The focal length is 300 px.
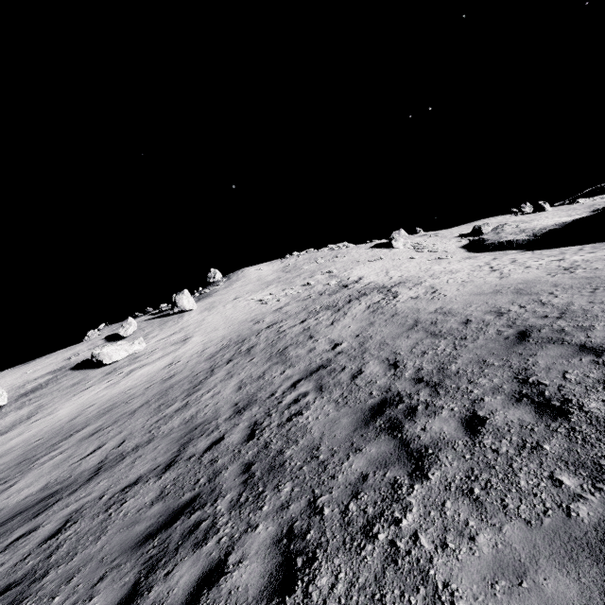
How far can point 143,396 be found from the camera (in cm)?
1452

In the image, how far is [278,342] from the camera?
15.4 m

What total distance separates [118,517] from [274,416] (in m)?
3.65

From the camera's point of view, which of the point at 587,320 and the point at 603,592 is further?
the point at 587,320

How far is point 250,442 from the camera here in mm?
6883

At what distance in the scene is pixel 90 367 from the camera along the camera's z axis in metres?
23.7

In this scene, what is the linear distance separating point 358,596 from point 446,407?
11.2 ft

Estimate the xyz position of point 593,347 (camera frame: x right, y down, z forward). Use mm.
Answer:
(5387, 832, 5605)

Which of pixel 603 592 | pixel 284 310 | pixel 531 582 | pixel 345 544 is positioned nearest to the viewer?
pixel 603 592

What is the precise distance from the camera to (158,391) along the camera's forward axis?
47.2 ft

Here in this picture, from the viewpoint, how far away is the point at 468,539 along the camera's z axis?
291 cm

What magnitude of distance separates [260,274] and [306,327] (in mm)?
37789

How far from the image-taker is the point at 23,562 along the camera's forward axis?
17.9 feet

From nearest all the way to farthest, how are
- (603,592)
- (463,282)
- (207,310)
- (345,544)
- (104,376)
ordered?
(603,592)
(345,544)
(463,282)
(104,376)
(207,310)

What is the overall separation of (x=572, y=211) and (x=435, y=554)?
7662 cm

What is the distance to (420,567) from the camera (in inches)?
111

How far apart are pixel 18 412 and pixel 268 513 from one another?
22.0m

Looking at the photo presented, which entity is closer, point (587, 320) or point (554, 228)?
point (587, 320)

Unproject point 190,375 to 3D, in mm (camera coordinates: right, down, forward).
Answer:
(-5613, 3671, 15156)

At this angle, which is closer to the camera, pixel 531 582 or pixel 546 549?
pixel 531 582

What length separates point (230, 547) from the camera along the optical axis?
3.93 metres

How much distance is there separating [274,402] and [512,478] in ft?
20.5

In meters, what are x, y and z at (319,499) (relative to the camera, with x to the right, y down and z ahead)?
(0.23, 2.74, 4.20)
